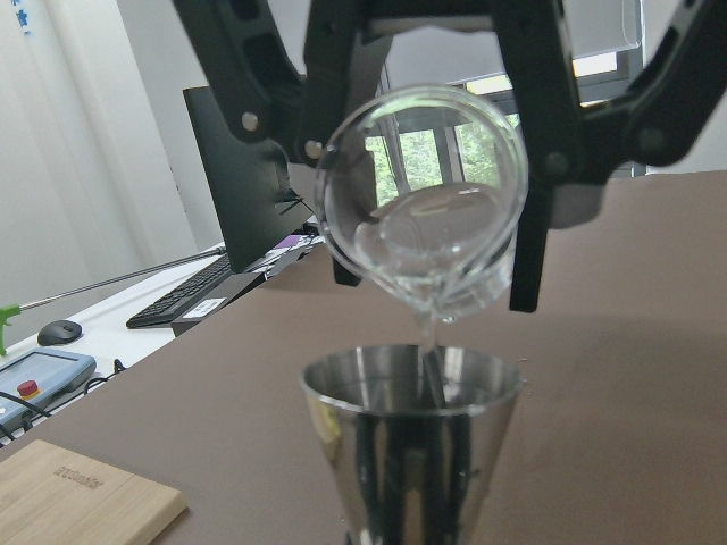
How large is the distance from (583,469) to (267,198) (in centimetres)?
80.8

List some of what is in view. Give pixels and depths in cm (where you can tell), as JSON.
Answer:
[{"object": "dark monitor", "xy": [245, 170], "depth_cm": 98.4}, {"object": "thin clear stream", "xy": [429, 348]}, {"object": "glass cup", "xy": [420, 221]}, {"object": "steel jigger", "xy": [415, 444], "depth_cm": 9.4}, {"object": "keyboard", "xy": [187, 301]}]

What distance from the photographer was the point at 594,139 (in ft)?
0.385

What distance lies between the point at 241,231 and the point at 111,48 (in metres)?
1.686

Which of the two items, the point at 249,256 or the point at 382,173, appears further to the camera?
the point at 249,256

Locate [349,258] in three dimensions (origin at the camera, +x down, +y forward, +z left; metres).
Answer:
(-0.005, 0.140, 0.004)

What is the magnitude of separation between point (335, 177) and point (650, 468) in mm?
362

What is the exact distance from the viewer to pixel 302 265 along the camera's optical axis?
1.004 meters

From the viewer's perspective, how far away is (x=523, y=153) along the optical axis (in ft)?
0.406

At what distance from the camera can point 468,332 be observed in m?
0.624

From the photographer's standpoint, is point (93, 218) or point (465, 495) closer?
point (465, 495)

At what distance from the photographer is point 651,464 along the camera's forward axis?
38.0 centimetres

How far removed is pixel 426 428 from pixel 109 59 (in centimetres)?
252.8

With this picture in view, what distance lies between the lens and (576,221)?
5.07 inches

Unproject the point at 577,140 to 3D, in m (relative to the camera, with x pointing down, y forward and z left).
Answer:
(-0.030, 0.116, -0.047)

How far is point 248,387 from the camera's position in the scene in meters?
0.609

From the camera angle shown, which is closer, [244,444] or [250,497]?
[250,497]

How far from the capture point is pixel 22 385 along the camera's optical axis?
34.57 inches
